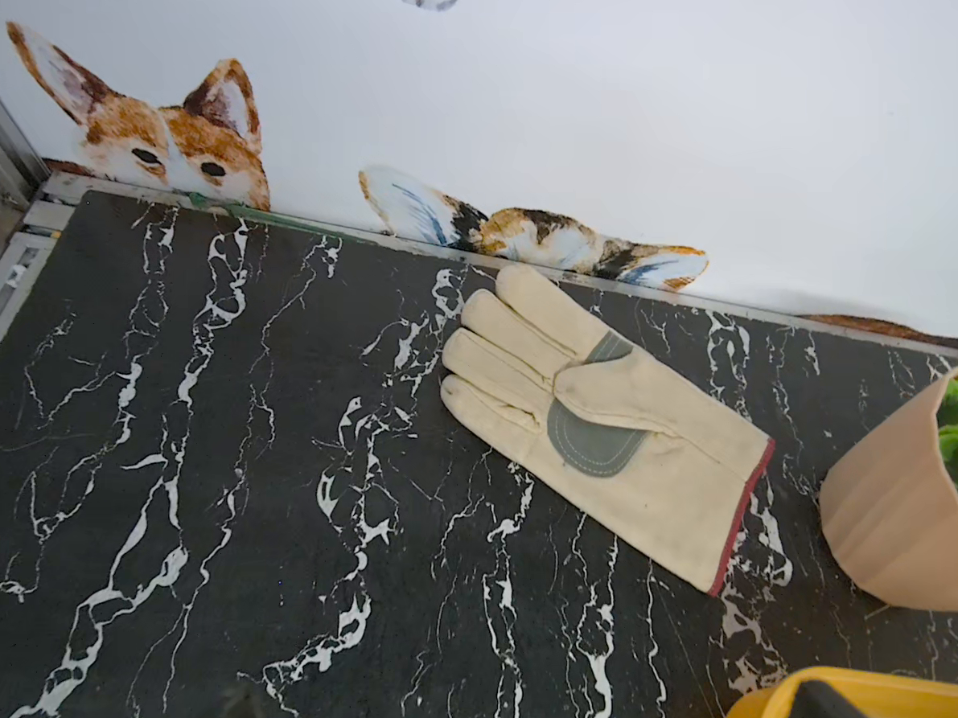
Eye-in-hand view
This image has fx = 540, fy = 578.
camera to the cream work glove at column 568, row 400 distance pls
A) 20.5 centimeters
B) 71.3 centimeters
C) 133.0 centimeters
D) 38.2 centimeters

D

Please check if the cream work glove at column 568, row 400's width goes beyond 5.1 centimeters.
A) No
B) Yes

B

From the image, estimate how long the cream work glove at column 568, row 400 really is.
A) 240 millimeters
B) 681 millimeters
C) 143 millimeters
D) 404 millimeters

A

